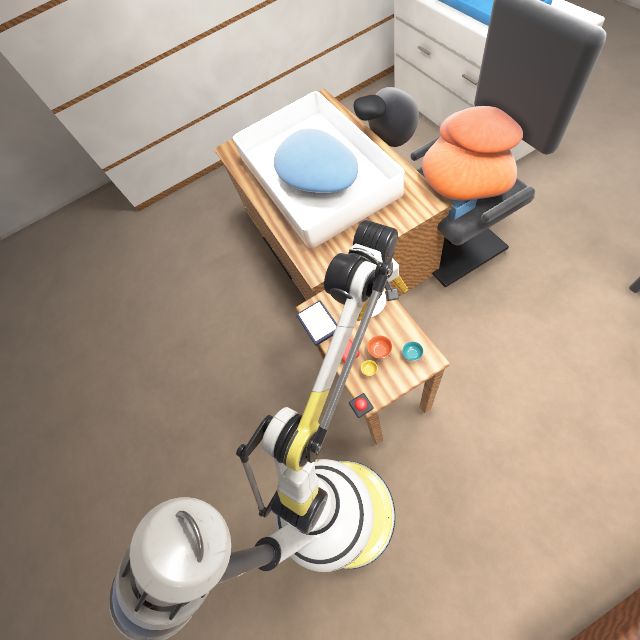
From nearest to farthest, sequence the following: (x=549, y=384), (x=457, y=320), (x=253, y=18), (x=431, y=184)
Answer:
(x=431, y=184) < (x=549, y=384) < (x=457, y=320) < (x=253, y=18)

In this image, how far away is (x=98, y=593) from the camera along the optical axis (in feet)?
6.759

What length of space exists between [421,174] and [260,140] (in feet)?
3.430

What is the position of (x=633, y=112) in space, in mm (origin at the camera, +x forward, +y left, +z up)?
(2889, -2402, 1590)

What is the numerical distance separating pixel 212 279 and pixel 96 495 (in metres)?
1.600

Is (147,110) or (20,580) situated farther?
(147,110)

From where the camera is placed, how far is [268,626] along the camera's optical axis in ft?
6.095

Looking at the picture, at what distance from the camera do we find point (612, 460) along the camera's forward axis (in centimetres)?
191.0

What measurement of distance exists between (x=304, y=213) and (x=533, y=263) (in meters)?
1.547

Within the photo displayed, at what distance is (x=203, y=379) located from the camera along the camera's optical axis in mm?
2528

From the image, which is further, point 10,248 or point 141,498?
point 10,248

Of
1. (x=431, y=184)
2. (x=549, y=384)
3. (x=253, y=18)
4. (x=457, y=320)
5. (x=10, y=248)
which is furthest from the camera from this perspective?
(x=10, y=248)

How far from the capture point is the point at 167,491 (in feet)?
7.347

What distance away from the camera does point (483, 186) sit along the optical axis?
1859 mm

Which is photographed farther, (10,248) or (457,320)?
(10,248)

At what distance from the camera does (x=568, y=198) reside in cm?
264.9

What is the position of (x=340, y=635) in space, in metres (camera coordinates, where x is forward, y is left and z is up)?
(1.792, -0.097, -1.500)

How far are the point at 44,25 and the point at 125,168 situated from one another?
98.0cm

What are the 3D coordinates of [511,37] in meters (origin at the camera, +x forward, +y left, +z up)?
(1.661, -0.844, 1.245)

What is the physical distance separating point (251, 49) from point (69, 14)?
118.2 centimetres

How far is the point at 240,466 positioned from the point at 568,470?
1768mm

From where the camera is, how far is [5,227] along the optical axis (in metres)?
3.503

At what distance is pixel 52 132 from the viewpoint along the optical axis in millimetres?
3140
